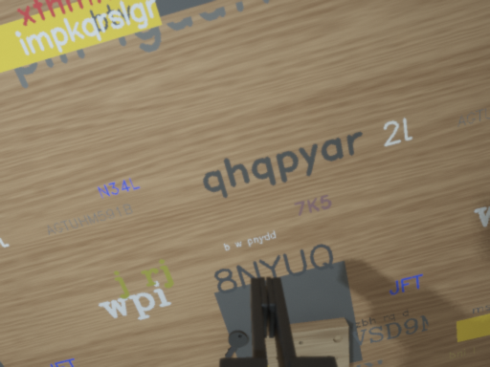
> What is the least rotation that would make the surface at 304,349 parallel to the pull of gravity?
89 deg
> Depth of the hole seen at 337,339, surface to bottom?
0.3 centimetres
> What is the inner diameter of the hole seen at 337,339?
0.9 centimetres
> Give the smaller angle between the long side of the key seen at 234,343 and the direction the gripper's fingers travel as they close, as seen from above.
54 deg
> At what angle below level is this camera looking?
74 deg
